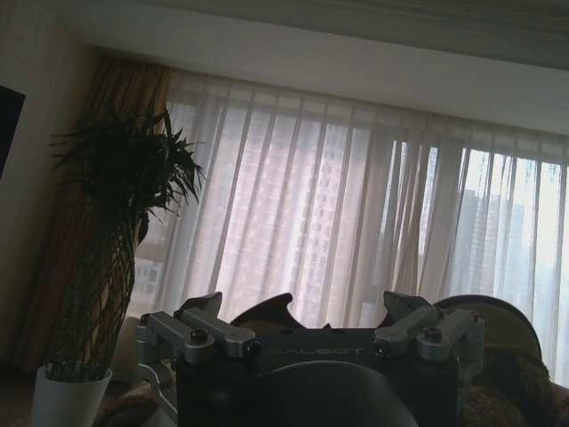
| further back: point <225, 52> or point <331, 243> | point <331, 243> |
| further back: point <350, 319> or point <505, 44> | point <350, 319> |
| camera-to-point <326, 270> distance (m) | 2.5 |
